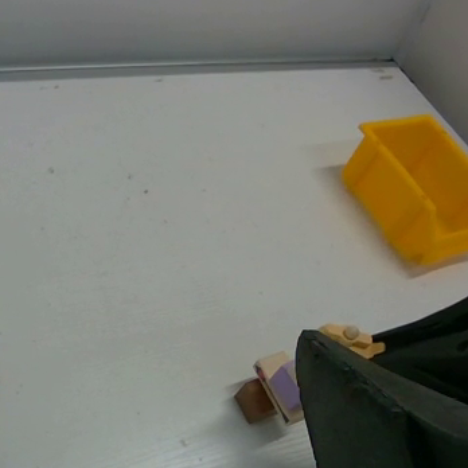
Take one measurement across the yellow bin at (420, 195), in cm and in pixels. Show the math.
Physical span ≈ 13.7 cm
Opposite edges: (381, 227), (462, 150)
Span in the image = √((462 - 381)² + (227 - 150)²) = 112 px
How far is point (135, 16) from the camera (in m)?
0.70
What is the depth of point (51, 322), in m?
0.47
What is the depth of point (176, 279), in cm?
52.9
